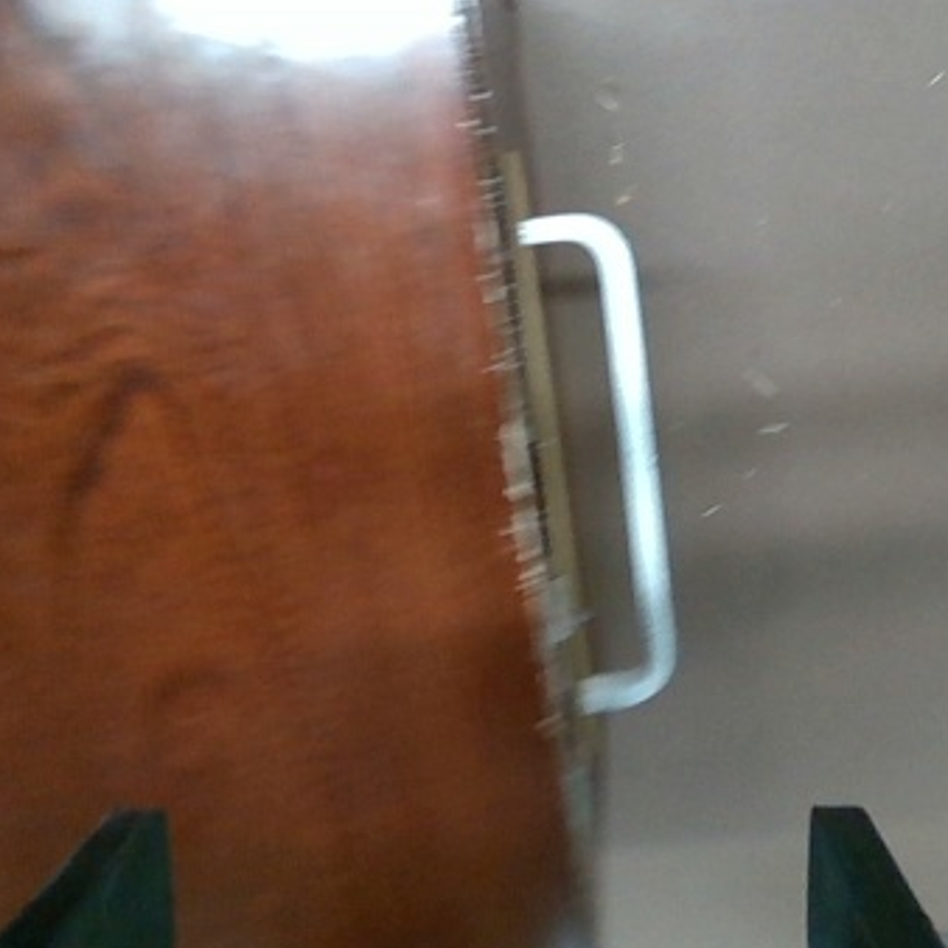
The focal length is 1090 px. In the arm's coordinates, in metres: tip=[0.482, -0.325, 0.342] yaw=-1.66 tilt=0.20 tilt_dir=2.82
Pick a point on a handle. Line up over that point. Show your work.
Handle: pixel (615, 691)
Spot straight below the gripper: (543, 523)
Offset right in the picture ~ 0.019 m
Offset up in the picture ~ -0.080 m
Picture right, in the arm's axes = (cos(yaw), sin(yaw)) = (cos(-1.66), sin(-1.66)) = (-0.089, -0.996)
Picture up, in the arm's axes = (-sin(yaw), cos(yaw)) = (0.996, -0.089)
Move = offset right * picture right + offset up * picture up = 0.019 * (-0.089, -0.996) + (-0.080) * (0.996, -0.089) = (-0.081, -0.012) m
Target = tip + move = (0.482, -0.325) + (-0.081, -0.012) = (0.401, -0.337) m
Length of the move = sqrt((-0.081)**2 + (-0.012)**2) = 0.082 m
Lined up before moving (within 0.02 m)? 0.082 >= 0.02, so no
